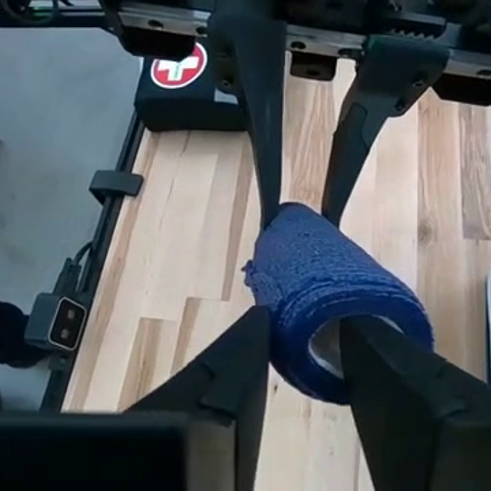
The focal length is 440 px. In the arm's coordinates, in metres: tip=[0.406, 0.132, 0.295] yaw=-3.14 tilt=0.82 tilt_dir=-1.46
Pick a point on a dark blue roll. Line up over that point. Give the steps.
Dark blue roll: at (319, 281)
Going straight down, the gripper lands at: (306, 322)
Offset right in the image ≈ 0.004 m
Offset up in the image ≈ 0.005 m
Image right, in the arm's axes = (cos(yaw), sin(yaw)) = (cos(-3.14), sin(-3.14)) = (-1.000, -0.002)
Image up, in the arm's axes = (-sin(yaw), cos(yaw)) = (0.002, -1.000)
Move = offset right * image right + offset up * image up = 0.004 * (-1.000, -0.002) + 0.005 * (0.002, -1.000) = (-0.004, -0.005) m
Target = tip + move = (0.406, 0.132) + (-0.004, -0.005) = (0.402, 0.127) m
Length of the move = sqrt((-0.004)^2 + (-0.005)^2) = 0.006 m
Lined up before moving (within 0.02 m)? 0.006 < 0.02, so yes
